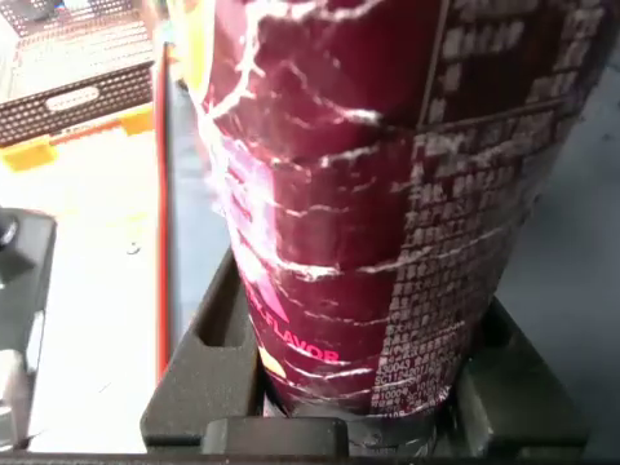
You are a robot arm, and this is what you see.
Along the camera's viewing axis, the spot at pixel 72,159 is 25.8 inches out.
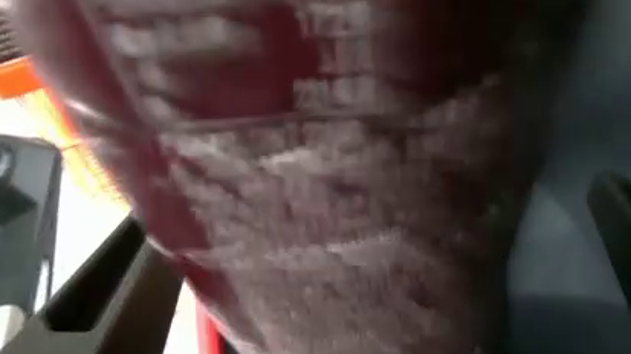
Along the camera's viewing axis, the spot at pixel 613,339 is 6.8 inches out.
